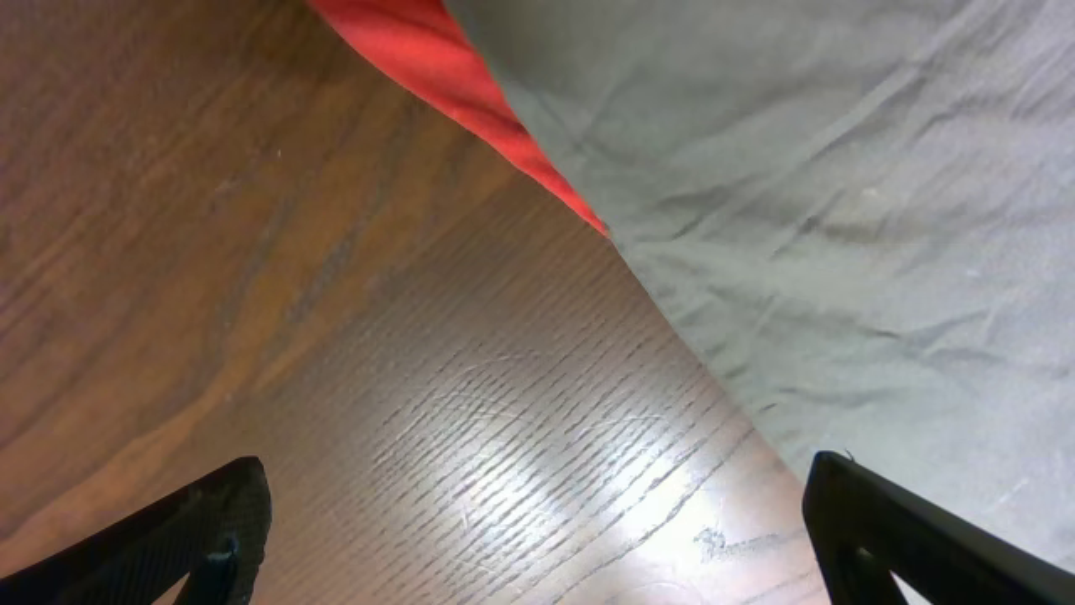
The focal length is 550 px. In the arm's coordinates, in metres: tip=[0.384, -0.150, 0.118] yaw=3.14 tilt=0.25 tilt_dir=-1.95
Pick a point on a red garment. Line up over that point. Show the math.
Red garment: pixel (400, 32)
Where the gripper would land: (504, 326)
Offset right in the picture: about -0.035 m
Offset up in the picture: about 0.106 m
Picture right, in the arm's axes = (cos(yaw), sin(yaw)) = (cos(3.14), sin(3.14)) = (-1.000, 0.002)
Picture up, in the arm's axes = (-sin(yaw), cos(yaw)) = (-0.002, -1.000)
Move = offset right * picture right + offset up * picture up = -0.035 * (-1.000, 0.002) + 0.106 * (-0.002, -1.000) = (0.035, -0.106) m
Goal = tip + move = (0.384, -0.150) + (0.035, -0.106) = (0.419, -0.256) m
Distance to move = sqrt(0.035^2 + (-0.106)^2) = 0.112 m
Lined up before the move (within 0.02 m)? 0.112 >= 0.02, so no
